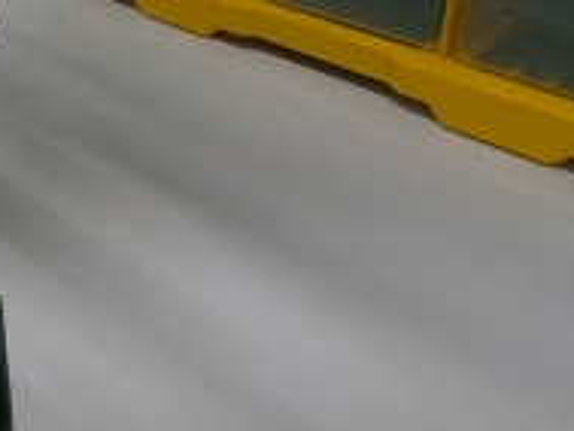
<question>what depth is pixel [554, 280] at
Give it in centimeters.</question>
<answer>22.3 cm</answer>
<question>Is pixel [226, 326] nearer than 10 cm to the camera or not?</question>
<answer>no</answer>
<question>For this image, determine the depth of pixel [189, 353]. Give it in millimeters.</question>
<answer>195 mm</answer>
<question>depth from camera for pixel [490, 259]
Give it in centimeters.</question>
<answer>23.0 cm</answer>
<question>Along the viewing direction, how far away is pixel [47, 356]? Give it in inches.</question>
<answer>7.6 in</answer>
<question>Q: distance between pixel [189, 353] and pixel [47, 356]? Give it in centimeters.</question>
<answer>4.3 cm</answer>
